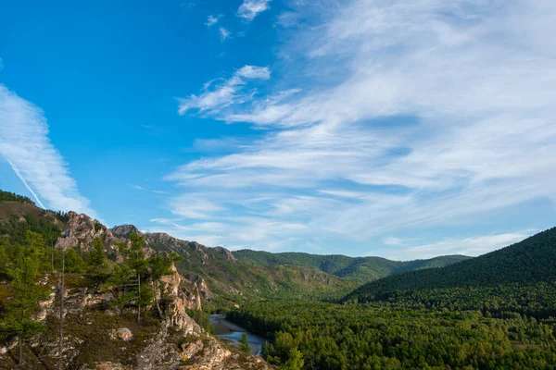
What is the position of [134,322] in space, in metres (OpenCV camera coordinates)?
(-31.61, 30.38, 73.56)

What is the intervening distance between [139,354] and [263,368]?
2784 centimetres

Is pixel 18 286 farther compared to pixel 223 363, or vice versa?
pixel 223 363

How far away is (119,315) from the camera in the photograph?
74250 mm

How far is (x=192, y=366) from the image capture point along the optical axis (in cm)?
6612

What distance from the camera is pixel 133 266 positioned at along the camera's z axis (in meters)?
78.4

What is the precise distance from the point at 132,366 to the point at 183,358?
35.0ft

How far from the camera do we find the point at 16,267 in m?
63.8

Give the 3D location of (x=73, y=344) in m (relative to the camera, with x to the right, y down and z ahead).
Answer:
(-37.26, 29.15, 60.75)

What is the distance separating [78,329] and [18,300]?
13.0m

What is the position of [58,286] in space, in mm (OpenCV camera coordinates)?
(-50403, 23337, 76625)

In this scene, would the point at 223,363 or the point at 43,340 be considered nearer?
the point at 43,340

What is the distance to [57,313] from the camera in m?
68.4

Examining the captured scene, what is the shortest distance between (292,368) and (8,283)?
213 feet

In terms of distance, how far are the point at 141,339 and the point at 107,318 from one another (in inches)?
380

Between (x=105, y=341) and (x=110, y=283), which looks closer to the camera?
(x=105, y=341)

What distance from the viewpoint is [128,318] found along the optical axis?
7419 centimetres

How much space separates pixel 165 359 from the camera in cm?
6575

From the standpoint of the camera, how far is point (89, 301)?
75.0 meters

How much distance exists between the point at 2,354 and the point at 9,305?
25.0ft

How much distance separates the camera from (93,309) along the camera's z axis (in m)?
73.7
